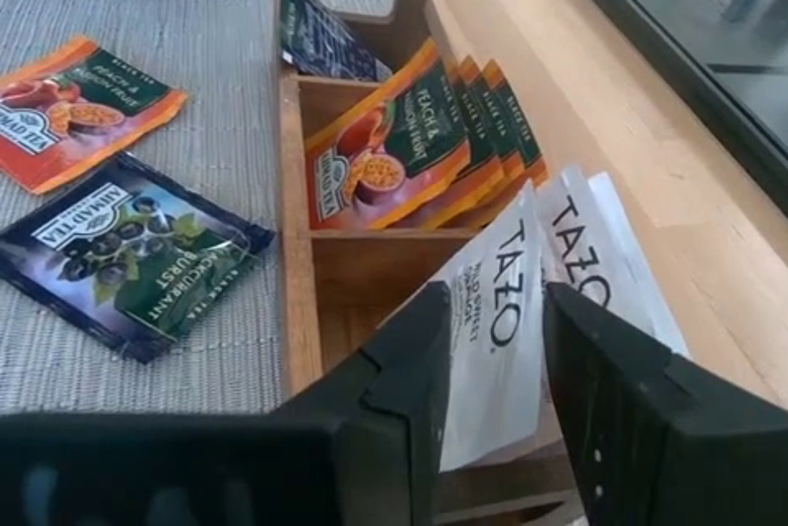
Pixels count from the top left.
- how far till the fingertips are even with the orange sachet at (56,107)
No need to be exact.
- Roughly 13 centimeters ahead of the tips.
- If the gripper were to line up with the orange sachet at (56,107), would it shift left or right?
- For the orange sachet at (56,107), it's left.
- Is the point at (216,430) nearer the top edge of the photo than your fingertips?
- No.
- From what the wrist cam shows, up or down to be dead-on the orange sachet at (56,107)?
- Up, toward the orange sachet at (56,107).
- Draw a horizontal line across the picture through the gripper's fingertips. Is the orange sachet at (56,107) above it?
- Yes.
